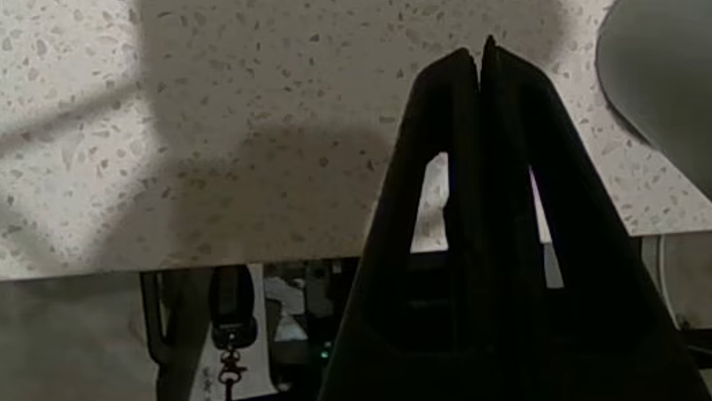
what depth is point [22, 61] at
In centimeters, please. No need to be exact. 29 centimeters.
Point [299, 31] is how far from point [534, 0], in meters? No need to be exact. 0.08 meters.
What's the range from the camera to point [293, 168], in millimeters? 318 millimeters.
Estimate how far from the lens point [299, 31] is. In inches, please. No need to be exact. 12 inches.
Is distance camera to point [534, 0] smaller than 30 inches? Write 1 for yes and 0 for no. 1
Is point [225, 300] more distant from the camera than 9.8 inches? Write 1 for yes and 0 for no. 1
